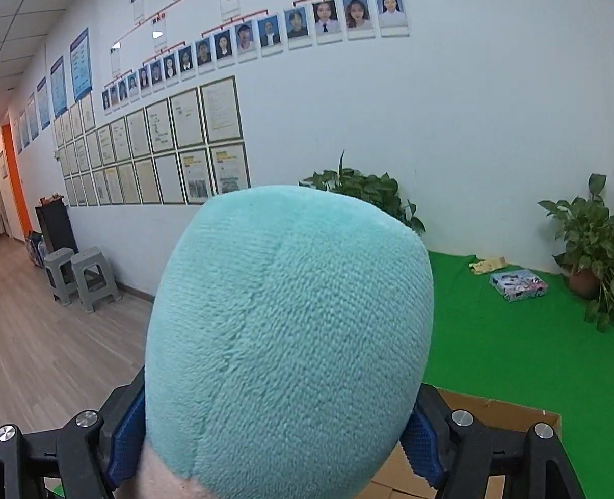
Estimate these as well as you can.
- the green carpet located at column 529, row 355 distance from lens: 63.8 cm.
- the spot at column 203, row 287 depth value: 6.9 cm.
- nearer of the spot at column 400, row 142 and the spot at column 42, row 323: The spot at column 400, row 142.
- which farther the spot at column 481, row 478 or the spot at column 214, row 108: The spot at column 214, row 108.
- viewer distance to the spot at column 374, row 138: 119.2 cm.
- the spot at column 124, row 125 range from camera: 190.4 cm.
